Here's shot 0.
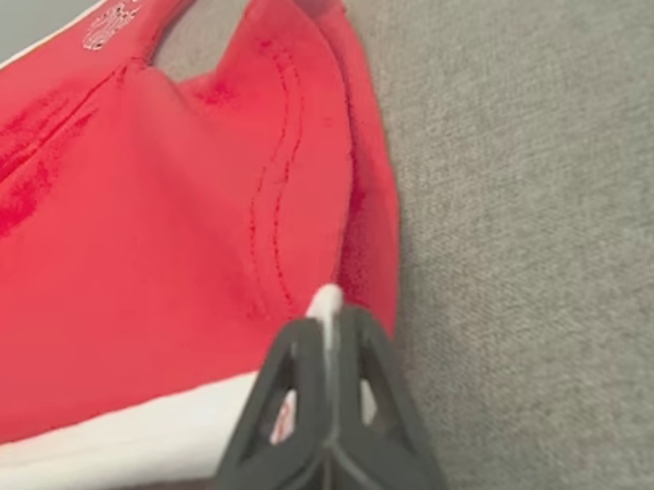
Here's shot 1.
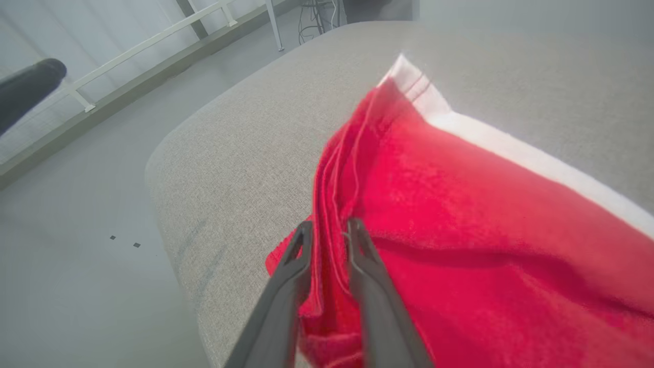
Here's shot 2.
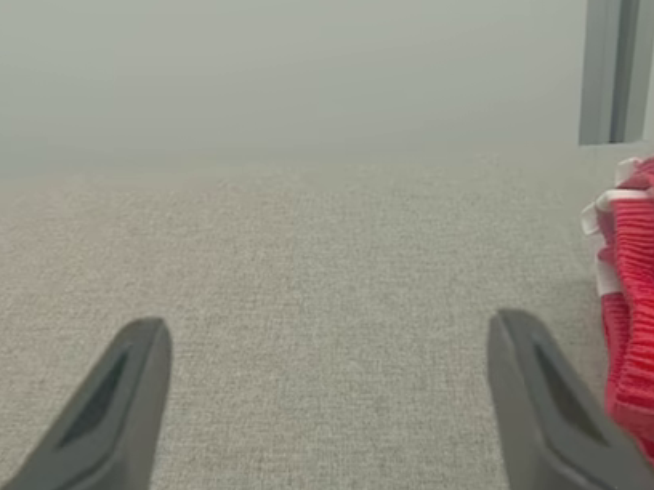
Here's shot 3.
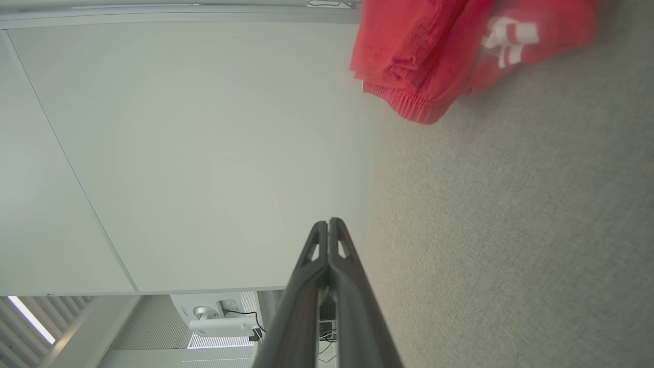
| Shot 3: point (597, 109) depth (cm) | 11.2 |
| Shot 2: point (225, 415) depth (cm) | 30.1 |
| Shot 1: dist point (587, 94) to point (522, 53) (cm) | 8.7 |
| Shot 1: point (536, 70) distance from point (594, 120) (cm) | 9.5 |
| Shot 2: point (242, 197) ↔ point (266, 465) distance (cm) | 22.6 |
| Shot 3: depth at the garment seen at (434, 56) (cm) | 14.6 |
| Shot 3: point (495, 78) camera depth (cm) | 15.3 |
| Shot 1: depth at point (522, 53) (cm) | 26.4 |
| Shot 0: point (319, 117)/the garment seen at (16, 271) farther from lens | garment seen at (16, 271) |
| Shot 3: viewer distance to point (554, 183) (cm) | 13.4 |
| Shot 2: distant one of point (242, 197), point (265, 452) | point (242, 197) |
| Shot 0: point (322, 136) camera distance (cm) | 17.7 |
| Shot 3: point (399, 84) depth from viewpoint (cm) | 17.2 |
